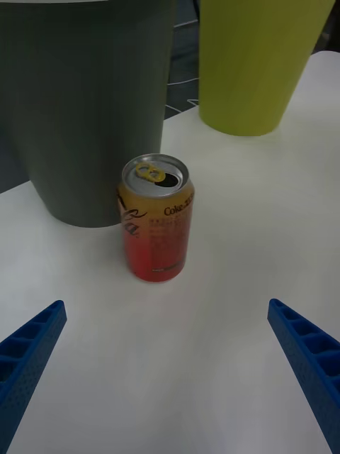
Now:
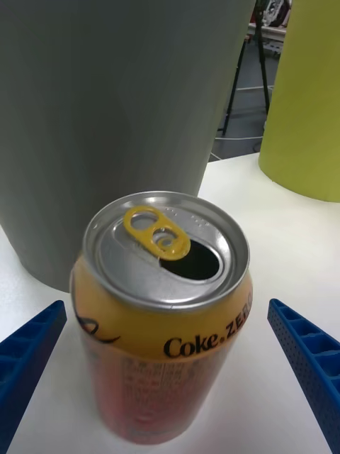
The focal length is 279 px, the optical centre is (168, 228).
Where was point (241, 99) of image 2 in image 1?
[179, 37]
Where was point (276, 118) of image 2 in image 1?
[204, 79]
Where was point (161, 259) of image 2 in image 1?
[155, 182]
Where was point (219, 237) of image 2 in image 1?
[176, 169]
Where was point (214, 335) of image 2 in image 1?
[181, 205]
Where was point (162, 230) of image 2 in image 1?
[152, 171]
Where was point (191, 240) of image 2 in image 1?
[165, 173]
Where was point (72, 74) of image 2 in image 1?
[92, 104]
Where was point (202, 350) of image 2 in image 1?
[177, 211]
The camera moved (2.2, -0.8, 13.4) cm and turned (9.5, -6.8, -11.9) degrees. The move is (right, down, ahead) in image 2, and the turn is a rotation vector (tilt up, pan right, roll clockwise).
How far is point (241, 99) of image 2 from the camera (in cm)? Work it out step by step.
In image 1: (179, 37)
Lens distortion: small
With the camera's turn undone = (179, 37) rotated by (-9.5, 6.8, 11.9) degrees = (242, 104)
Disparity in y = 104 - 99 = 5 px, too small to triangulate
Depth ~ 333.7 cm
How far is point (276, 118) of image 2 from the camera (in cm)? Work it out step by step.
In image 1: (204, 79)
Lens distortion: small
With the camera's turn undone = (204, 79) rotated by (-9.5, 6.8, 11.9) degrees = (259, 144)
Disparity in y = 144 - 118 = 26 px
Pixels from centre = 144 - 228 = -84 px
Depth = (focal length * move down - pixels from centre * move ahead) / disparity = (279 * (-0.8) - (-84) * 13.4) / 26 = (-223.2 - (-1125.6)) / 26 = 902.4 / 26 = 34.7 cm
